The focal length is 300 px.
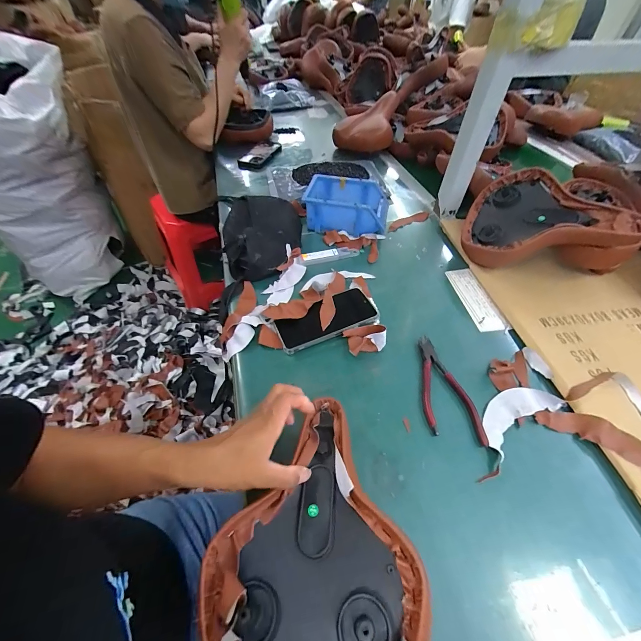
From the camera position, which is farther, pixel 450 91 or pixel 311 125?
pixel 311 125

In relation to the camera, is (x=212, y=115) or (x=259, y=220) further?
(x=212, y=115)

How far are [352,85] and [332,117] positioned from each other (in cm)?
17.7

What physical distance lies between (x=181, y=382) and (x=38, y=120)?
1.096 metres

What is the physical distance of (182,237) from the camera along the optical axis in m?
1.267

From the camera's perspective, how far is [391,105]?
961 millimetres

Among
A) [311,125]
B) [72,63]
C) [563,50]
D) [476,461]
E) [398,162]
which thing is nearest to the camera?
[476,461]

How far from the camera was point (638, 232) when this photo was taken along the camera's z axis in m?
0.454

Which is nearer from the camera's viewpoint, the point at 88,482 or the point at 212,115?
the point at 88,482

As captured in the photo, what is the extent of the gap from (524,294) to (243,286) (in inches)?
22.18

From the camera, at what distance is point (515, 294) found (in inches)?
24.02

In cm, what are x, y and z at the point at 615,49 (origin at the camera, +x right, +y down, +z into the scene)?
(51.3, -47.1, 51.2)

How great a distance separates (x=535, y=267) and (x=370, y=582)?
23.88 inches

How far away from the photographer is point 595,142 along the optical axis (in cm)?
101.1

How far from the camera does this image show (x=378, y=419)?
0.396m

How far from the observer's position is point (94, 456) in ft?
0.953

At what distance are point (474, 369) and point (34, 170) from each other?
1703 mm

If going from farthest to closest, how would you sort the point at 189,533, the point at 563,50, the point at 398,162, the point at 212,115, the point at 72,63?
1. the point at 72,63
2. the point at 398,162
3. the point at 212,115
4. the point at 563,50
5. the point at 189,533

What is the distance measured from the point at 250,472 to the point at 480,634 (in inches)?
10.28

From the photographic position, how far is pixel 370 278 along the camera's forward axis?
0.571 metres

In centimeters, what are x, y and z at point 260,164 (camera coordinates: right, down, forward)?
(-18.3, -48.1, 90.8)

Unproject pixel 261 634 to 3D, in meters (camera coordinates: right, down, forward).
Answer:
(-0.047, 0.249, 0.233)

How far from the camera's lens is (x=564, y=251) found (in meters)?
0.555
